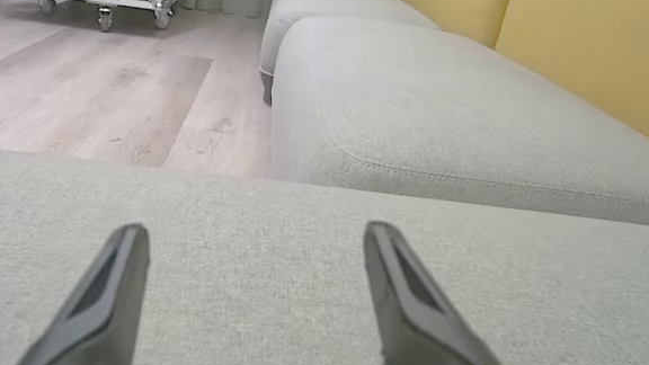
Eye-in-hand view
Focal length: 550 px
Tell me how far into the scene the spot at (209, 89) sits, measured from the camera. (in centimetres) 189.9 cm.
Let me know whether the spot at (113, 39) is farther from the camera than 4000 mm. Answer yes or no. No.
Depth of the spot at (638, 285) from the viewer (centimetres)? 37.3 cm.
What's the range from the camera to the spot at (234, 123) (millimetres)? 1639 mm.
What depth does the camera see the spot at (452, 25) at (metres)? 1.975 m.
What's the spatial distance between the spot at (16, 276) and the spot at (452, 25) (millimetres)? 1906 mm.
